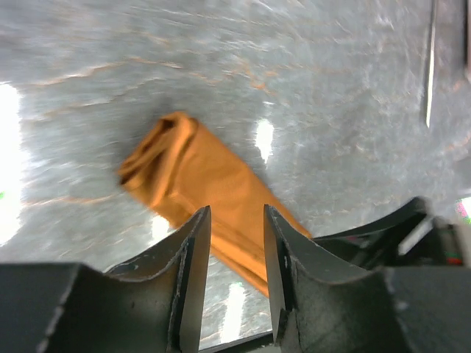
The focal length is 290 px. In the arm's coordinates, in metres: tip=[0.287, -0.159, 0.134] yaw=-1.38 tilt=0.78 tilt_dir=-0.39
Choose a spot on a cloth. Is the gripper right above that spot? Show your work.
Cloth: pixel (180, 170)
Going straight down, the gripper lands at: (181, 175)
Offset right in the image ≈ 0.001 m
Offset up in the image ≈ 0.004 m
Image right, in the arm's axes = (cos(yaw), sin(yaw)) = (cos(-1.38), sin(-1.38)) = (0.190, -0.982)
Image up, in the arm's axes = (-sin(yaw), cos(yaw)) = (0.982, 0.190)
Move = offset right × image right + offset up × image up = 0.001 × (0.190, -0.982) + 0.004 × (0.982, 0.190) = (0.004, 0.000) m
Goal = tip + move = (0.287, -0.159) + (0.004, 0.000) = (0.291, -0.159) m
Distance to move = √(0.004² + 0.000²) = 0.004 m
Lined up (within 0.02 m)? 0.004 < 0.02, so yes
